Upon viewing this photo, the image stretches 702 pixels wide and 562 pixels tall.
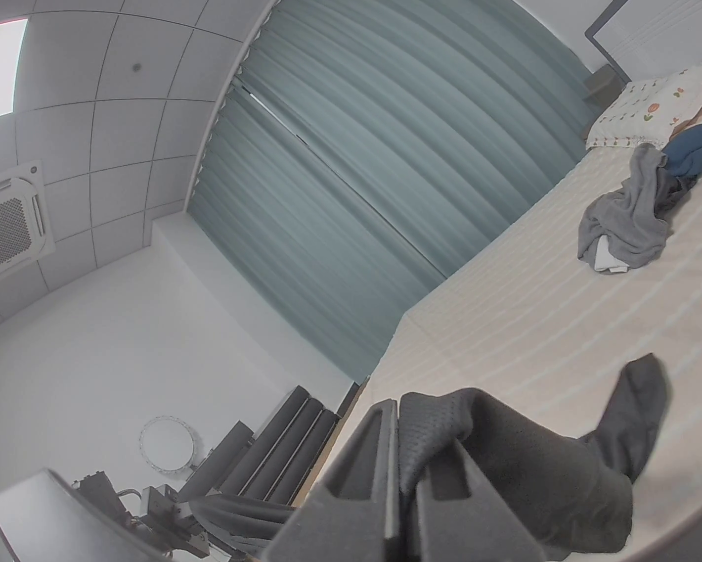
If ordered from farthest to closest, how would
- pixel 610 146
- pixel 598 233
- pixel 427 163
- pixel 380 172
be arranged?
pixel 380 172 > pixel 427 163 > pixel 610 146 > pixel 598 233

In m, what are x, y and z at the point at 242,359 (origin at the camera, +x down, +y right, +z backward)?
(0.823, -1.153, -2.599)

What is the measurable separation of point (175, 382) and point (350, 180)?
2398mm

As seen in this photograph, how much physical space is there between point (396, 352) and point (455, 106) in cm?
151.8

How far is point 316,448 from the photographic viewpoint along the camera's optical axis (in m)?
2.149

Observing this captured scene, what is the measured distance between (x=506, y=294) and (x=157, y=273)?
3.308 metres

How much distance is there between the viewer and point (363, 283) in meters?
2.171

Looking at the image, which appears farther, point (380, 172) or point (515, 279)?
point (380, 172)

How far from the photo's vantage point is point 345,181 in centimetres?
185.6

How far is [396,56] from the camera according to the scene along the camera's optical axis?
1.313 metres

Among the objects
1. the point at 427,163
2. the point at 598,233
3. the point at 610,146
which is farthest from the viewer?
the point at 427,163

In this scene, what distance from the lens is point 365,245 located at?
2.009 meters

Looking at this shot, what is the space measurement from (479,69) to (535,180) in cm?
78.7

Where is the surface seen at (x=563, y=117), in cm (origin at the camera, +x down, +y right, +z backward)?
(-100.3, 125.4, -103.5)

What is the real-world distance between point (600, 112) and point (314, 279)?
8.442 feet

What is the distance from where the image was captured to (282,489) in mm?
1755

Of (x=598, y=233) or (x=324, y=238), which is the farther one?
(x=324, y=238)

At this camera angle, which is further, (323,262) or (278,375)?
(278,375)

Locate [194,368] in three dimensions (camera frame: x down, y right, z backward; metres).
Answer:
(0.854, -1.558, -2.306)

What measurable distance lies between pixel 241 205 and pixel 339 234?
3.657ft

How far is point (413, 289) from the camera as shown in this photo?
1.983m

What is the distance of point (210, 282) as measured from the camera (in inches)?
101.18

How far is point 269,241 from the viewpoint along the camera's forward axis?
243.5 cm
